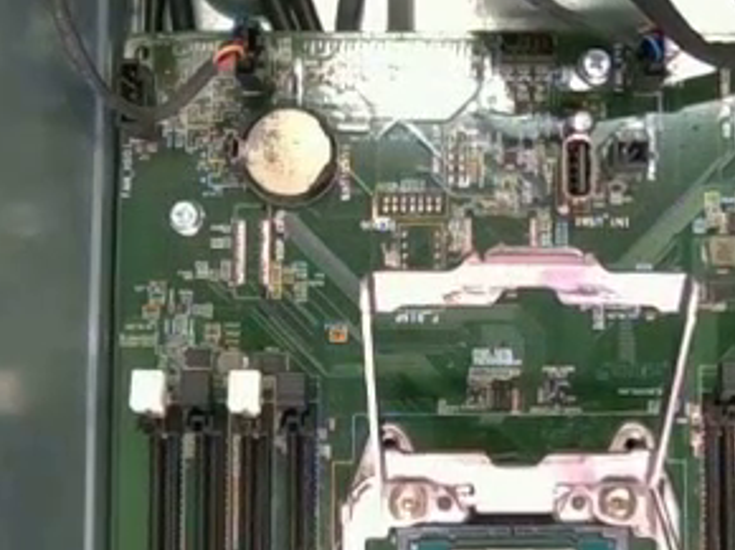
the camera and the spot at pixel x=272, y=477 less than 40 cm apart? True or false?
true
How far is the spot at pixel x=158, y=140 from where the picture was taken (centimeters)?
Looks like 24.3 cm.
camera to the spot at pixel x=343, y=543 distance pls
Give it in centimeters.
The camera is 22.6 cm from the spot at pixel x=343, y=543.
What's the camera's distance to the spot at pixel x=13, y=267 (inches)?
The spot at pixel x=13, y=267 sits about 7.6 in away.
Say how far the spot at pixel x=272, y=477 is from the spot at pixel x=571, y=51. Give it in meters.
About 0.121 m.
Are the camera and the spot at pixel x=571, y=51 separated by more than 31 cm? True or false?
false
